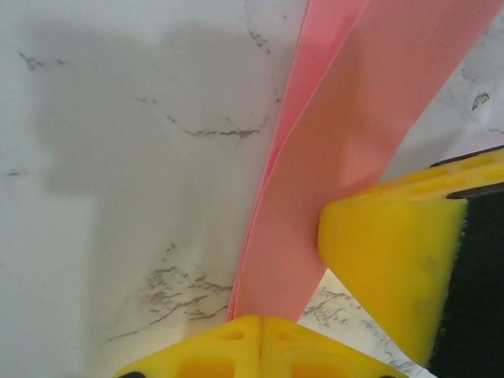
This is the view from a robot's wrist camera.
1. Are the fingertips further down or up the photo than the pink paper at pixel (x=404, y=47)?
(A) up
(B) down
B
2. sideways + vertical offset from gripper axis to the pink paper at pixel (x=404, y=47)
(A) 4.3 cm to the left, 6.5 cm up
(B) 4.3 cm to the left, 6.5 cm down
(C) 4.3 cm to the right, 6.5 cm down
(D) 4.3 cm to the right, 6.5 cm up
D
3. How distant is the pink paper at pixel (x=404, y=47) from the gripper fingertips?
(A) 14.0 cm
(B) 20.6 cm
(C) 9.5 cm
C
